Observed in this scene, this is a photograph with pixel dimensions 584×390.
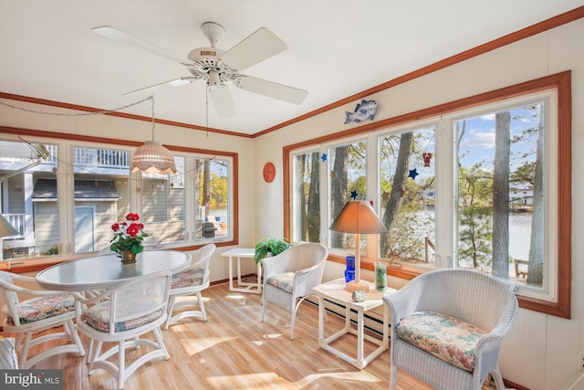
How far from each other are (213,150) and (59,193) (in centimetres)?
202

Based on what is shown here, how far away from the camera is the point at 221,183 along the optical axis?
444 centimetres

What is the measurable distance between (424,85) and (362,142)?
83 cm

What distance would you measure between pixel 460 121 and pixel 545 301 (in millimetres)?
1420

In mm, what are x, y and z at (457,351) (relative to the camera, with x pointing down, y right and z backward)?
(885, 940, -1491)

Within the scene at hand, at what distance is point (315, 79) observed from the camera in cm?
252

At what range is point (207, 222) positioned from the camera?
4285mm

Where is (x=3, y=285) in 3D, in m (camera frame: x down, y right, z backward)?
(0.65, -2.09, -1.90)

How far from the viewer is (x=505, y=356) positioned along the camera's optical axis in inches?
74.3

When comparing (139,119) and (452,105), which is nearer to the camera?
(452,105)

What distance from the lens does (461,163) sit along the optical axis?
220cm

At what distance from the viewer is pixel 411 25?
5.70 ft

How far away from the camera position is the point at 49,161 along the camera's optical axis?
10.2 ft

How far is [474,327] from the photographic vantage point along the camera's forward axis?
5.82ft

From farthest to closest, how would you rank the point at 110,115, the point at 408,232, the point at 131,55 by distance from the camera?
the point at 110,115 → the point at 408,232 → the point at 131,55

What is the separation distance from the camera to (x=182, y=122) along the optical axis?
3.93m

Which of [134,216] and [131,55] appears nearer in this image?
[131,55]

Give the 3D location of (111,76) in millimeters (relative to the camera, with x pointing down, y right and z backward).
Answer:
(-1084, -1648, -2402)

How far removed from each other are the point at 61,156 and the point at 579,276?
4875 mm

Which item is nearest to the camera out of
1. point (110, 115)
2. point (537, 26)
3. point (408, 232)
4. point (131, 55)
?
point (537, 26)

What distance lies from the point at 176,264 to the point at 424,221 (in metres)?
2.34

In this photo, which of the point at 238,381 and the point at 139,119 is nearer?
the point at 238,381

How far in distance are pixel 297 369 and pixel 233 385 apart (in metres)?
0.52
